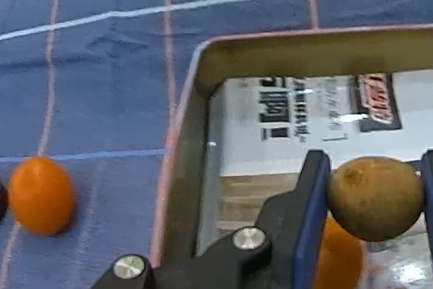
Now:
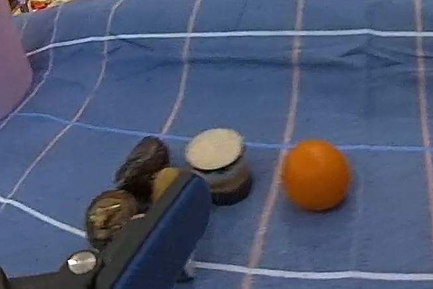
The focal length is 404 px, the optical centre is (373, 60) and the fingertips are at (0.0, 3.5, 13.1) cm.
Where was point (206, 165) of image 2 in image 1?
out of view
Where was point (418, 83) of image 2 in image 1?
[165, 68]
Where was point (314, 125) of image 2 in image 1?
[67, 130]
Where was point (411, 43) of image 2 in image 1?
[159, 20]
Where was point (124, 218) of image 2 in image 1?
out of view
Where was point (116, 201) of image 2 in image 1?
out of view
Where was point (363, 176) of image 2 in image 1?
[97, 190]
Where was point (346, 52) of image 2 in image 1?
[93, 41]
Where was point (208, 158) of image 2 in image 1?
out of view
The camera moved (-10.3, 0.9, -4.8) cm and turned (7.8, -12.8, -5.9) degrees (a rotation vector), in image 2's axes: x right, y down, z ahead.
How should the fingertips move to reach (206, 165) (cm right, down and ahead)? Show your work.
Match in image 1: out of view, so can't triangulate
Estimated depth ≈ 19.2 cm
Right of the camera ≈ -8.6 cm
Down from the camera ≈ 5.4 cm
Offset = (right, down, depth) - fingertips = (-8.6, 5.4, 19.2) - (0.0, 3.5, 13.1) = (-8.6, 1.9, 6.1) cm
Between the fingers? no
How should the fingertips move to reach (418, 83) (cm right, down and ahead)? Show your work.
Match in image 1: (165, 68)
Lens distortion: too large to triangulate
Estimated depth ≈ 28.2 cm
Right of the camera = (x - centre x) · depth / focal length = (418 - 373) · 28.2 / 404 = 3.1 cm
Down from the camera = (y - centre y) · depth / focal length = (83 - 60) · 28.2 / 404 = 1.6 cm
Offset = (right, down, depth) - fingertips = (3.1, 1.6, 28.2) - (0.0, 3.5, 13.1) = (3.1, -1.9, 15.1) cm
Between the fingers? no
